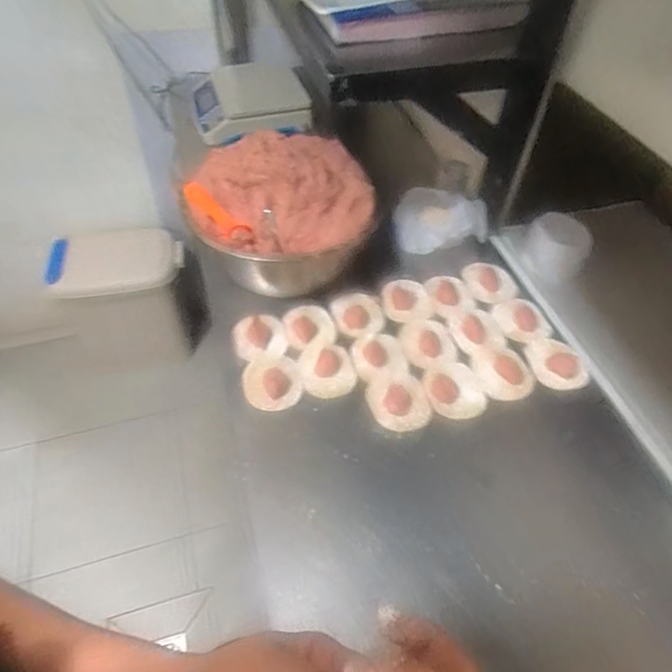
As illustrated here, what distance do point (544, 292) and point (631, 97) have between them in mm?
309

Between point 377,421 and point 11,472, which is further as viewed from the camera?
point 11,472

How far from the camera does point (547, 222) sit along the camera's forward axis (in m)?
0.778

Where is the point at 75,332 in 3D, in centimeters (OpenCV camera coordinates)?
(-90.3, -1.2, 174.3)

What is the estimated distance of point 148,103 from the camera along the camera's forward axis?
122.5cm

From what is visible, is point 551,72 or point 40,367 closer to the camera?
point 551,72

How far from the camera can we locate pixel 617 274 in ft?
2.489

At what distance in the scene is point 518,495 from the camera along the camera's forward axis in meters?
0.568

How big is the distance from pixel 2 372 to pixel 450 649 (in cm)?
180.9

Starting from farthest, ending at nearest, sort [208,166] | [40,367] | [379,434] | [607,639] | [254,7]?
1. [40,367]
2. [254,7]
3. [208,166]
4. [379,434]
5. [607,639]

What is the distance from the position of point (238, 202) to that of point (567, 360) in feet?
1.647

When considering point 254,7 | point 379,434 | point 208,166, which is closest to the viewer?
point 379,434

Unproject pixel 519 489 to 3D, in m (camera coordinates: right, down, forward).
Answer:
(0.209, 0.175, 0.571)

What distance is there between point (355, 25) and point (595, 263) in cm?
48.8

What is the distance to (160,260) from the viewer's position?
1.392m

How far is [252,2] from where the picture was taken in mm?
1079

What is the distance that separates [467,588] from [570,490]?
16.7cm

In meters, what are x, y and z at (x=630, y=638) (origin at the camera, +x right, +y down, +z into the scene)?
(0.285, 0.293, 0.486)

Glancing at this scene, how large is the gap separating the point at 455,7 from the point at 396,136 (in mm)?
490

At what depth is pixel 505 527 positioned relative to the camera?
547 millimetres

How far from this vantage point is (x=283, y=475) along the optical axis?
22.93 inches

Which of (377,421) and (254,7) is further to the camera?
(254,7)

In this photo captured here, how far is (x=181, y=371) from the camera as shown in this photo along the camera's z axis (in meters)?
1.645
